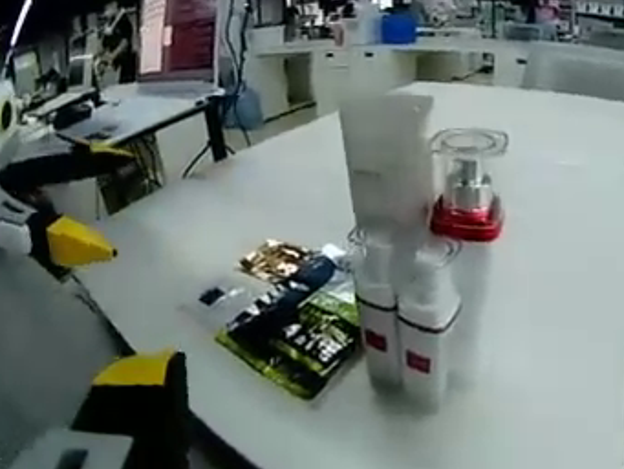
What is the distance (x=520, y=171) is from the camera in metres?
0.50

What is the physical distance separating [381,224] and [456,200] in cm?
4.4

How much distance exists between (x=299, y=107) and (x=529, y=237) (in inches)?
151.62

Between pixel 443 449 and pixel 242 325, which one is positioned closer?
pixel 443 449

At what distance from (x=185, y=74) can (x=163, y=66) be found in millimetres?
99

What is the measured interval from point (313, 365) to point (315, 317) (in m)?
0.05

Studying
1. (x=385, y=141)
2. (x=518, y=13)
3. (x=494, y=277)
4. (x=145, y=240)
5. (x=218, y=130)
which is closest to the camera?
(x=385, y=141)

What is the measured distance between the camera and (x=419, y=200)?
0.20m

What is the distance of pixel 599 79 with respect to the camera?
2.957ft

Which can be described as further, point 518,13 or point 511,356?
point 518,13

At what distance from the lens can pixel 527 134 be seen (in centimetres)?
62.2

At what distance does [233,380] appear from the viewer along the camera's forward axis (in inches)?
10.87

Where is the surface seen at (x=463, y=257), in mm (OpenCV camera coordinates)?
(74, 12, 181)

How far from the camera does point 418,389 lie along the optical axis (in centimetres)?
21.5

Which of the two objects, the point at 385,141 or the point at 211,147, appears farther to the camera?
the point at 211,147

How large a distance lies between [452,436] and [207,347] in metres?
0.20

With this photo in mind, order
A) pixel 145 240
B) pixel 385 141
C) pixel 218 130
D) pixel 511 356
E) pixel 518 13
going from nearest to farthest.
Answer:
1. pixel 385 141
2. pixel 511 356
3. pixel 145 240
4. pixel 218 130
5. pixel 518 13

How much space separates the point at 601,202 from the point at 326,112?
10.208 feet

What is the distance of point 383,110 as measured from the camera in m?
0.19

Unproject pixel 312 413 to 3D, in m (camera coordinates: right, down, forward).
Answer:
(-0.006, 0.120, 0.242)

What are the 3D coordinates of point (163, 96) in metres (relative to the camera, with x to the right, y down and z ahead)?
(-0.315, -0.263, 0.713)

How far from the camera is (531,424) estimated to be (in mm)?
192

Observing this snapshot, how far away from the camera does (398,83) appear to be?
107.91 inches
